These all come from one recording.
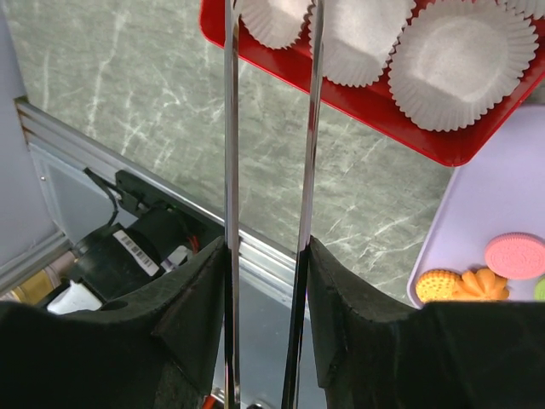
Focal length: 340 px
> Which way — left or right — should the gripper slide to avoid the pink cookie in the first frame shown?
left
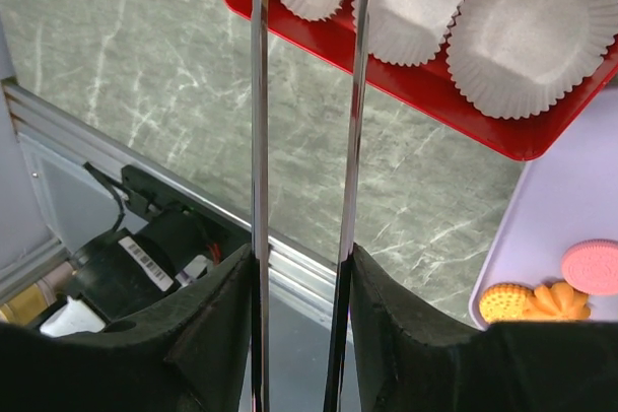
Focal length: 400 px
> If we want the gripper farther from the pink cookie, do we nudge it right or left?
left
